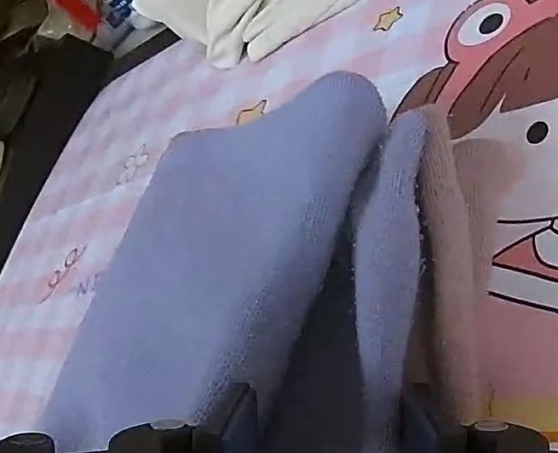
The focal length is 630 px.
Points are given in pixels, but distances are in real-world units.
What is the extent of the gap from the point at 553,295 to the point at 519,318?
0.044ft

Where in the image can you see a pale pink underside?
(450, 226)

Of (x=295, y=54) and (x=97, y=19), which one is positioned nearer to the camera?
(x=295, y=54)

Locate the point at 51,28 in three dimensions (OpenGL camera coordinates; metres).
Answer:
(-0.301, 0.260, -0.771)

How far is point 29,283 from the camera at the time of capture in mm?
541

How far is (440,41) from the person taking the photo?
0.308 meters

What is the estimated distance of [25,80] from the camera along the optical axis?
68.7cm

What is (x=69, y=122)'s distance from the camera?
0.698 meters

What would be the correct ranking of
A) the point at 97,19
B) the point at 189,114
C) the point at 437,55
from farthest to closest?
1. the point at 97,19
2. the point at 189,114
3. the point at 437,55

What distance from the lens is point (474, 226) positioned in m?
0.230

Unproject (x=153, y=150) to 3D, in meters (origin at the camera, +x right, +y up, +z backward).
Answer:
(-0.099, 0.060, -0.495)

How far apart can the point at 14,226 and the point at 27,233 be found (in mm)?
37

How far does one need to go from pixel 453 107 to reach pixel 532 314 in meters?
0.116

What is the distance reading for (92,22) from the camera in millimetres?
669

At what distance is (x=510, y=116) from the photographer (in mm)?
247

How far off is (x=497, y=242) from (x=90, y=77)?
2.028 feet

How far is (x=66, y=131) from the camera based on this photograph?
693 millimetres

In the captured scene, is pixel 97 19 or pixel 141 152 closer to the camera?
pixel 141 152
